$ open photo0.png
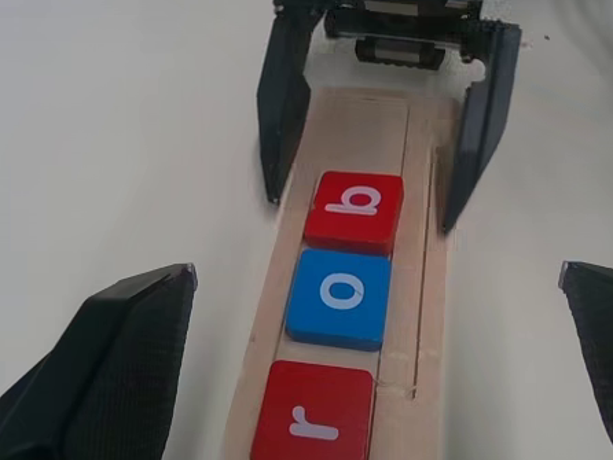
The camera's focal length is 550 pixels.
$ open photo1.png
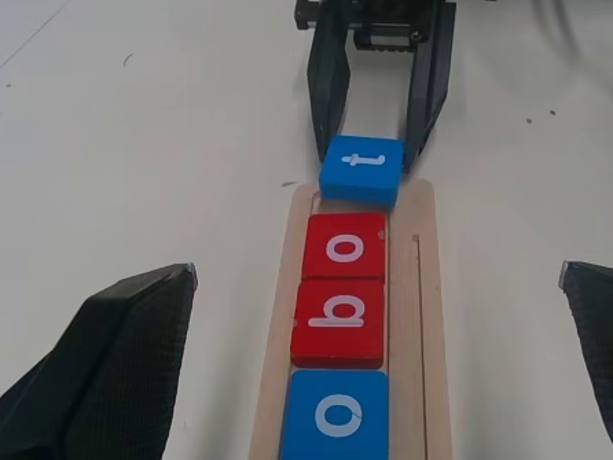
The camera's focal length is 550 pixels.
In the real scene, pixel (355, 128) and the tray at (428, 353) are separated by 4.9 inches, point to point.
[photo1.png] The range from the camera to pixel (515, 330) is 7.0 inches.
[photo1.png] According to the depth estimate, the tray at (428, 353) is 6.9 inches from the camera.
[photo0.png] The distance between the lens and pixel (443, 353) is 6.5 inches.
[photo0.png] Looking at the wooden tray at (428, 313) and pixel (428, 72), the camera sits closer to the wooden tray at (428, 313).
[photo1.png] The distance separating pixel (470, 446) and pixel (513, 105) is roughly 6.5 inches.
